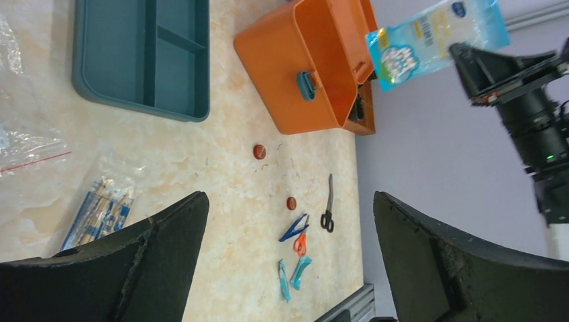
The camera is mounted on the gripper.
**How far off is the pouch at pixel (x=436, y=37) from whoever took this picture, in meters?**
0.408m

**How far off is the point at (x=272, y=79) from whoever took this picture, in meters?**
0.490m

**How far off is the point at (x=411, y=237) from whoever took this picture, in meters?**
0.102m

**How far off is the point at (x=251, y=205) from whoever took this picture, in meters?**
0.481m

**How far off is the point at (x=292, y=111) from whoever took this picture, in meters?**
0.520m

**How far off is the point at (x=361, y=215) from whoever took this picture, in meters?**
0.943m

